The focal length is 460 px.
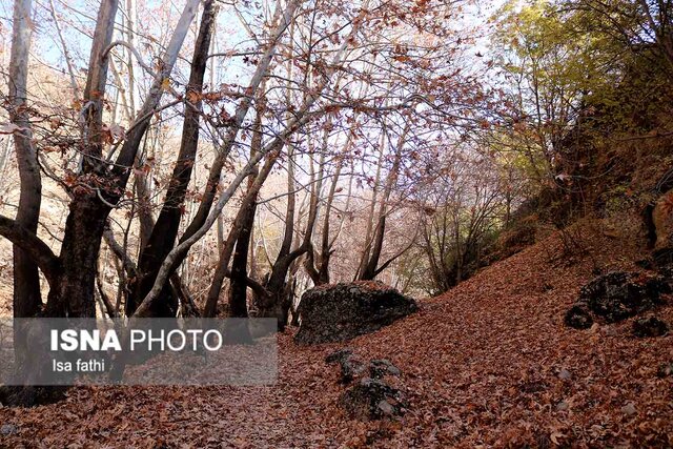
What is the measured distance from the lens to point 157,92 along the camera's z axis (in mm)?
5676

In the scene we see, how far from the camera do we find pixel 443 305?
444 inches

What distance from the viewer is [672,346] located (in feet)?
17.1

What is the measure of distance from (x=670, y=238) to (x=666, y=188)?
1157mm

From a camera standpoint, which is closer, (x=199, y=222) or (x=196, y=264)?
(x=199, y=222)

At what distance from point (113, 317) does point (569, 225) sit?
9.72 metres

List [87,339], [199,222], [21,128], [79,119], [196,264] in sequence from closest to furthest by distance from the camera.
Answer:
[21,128], [79,119], [87,339], [199,222], [196,264]

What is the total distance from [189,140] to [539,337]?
20.5 feet

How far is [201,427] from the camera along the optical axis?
505 centimetres

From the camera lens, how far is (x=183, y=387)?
6578 millimetres

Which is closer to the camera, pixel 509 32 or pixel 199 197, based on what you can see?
pixel 199 197

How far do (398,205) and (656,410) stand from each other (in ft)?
30.2

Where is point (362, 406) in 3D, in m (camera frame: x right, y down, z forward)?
(0.29, 2.07, 5.22)

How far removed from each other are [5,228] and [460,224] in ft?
44.6

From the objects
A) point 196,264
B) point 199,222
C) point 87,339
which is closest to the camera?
point 87,339

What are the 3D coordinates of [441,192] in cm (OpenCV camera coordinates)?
(311, -94, 1366)

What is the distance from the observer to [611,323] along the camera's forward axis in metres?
6.61

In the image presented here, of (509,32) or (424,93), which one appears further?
(509,32)

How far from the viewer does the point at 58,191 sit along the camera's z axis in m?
26.2

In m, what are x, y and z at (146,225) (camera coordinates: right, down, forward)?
(-3.57, 0.02, 8.64)

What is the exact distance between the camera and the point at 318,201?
12.0 metres

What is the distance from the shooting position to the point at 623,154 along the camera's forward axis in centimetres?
966

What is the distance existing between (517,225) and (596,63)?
7.33 m
